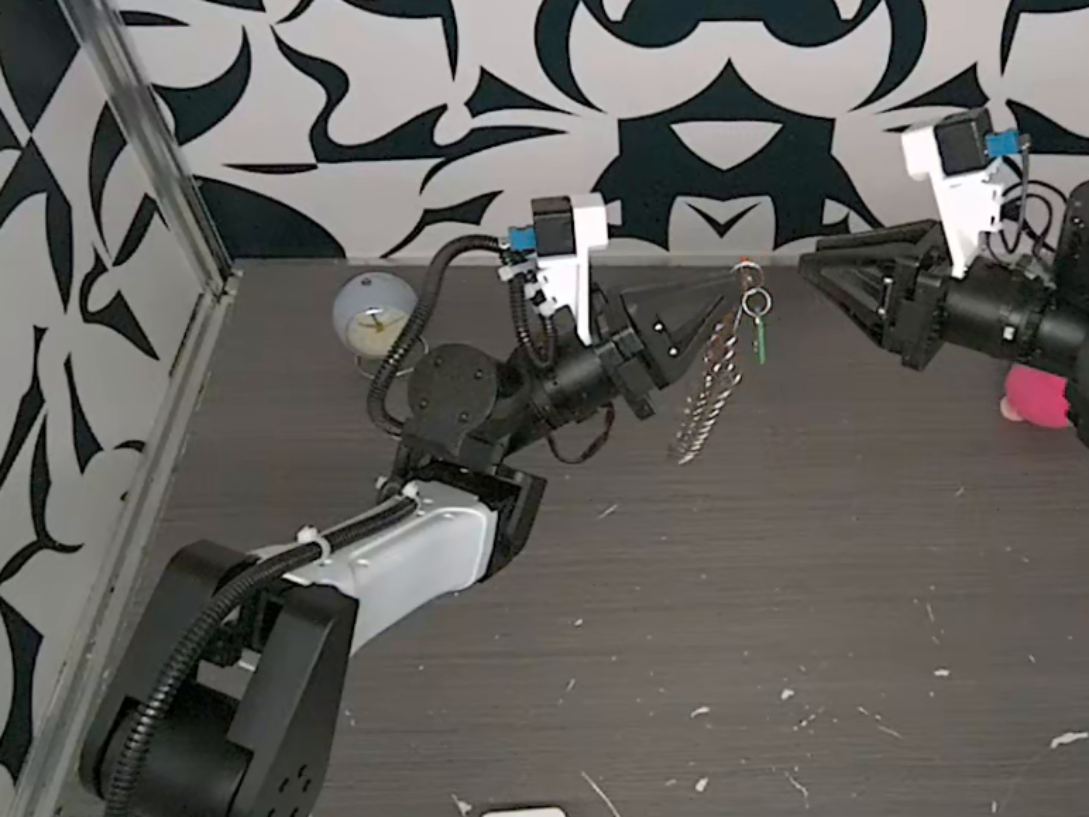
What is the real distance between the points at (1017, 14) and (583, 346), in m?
0.628
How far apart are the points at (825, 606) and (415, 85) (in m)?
0.666
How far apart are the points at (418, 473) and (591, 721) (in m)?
0.327
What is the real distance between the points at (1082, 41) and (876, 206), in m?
0.276
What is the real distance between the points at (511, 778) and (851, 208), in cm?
71.9
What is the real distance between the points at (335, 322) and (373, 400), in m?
0.533
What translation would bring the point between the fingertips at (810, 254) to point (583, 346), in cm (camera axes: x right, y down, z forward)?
-15.0, 6.1, -0.4
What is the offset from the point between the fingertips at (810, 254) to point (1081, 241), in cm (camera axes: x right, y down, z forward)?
12.8, 0.8, -13.5
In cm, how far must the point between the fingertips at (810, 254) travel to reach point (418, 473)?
29.4
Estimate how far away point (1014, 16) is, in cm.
105.7
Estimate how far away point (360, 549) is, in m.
0.568
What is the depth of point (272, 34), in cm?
105.7
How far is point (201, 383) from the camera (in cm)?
118.9
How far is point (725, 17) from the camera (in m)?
1.046
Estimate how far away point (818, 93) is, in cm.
112.2
